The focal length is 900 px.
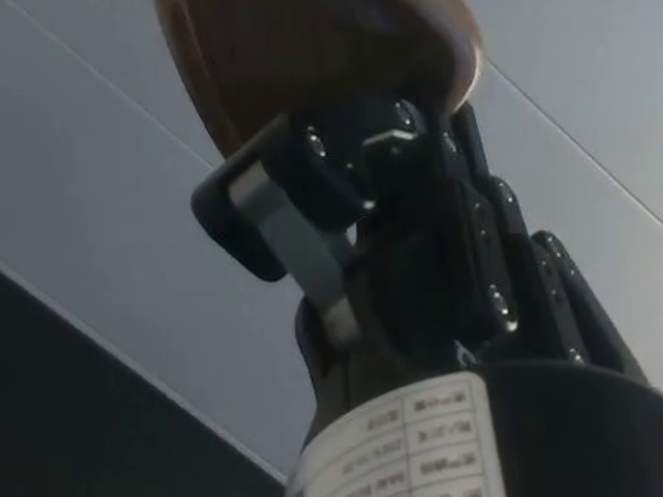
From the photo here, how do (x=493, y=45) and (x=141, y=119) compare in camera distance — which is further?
(x=141, y=119)

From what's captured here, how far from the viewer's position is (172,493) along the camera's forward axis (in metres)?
1.455

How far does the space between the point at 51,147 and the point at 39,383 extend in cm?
36.8

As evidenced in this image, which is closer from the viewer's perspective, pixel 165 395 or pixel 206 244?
pixel 206 244

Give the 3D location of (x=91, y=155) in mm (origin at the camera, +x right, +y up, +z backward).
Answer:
(-349, 136, -1304)

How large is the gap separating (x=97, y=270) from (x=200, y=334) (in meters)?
0.192

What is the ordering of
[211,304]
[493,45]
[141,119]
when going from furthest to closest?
1. [211,304]
2. [141,119]
3. [493,45]

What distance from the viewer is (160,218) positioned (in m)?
1.341

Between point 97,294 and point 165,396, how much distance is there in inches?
8.67

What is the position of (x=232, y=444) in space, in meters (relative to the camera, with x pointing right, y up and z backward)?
(-0.172, -0.338, -1.559)

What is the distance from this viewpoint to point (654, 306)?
1287 millimetres

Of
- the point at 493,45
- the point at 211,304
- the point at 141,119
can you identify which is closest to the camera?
the point at 493,45

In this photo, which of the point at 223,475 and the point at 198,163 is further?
the point at 223,475

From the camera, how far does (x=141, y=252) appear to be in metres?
1.378

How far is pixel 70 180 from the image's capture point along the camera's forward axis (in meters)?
1.330

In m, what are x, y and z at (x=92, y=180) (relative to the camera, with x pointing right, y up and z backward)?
(-0.352, 0.101, -1.325)

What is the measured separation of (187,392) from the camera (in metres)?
1.506

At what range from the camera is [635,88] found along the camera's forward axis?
1.143m

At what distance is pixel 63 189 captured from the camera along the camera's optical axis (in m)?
1.340

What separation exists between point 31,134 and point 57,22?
0.588ft

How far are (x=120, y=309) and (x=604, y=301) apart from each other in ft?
2.421

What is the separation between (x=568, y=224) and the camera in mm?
1243

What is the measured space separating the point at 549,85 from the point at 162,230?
0.595 meters
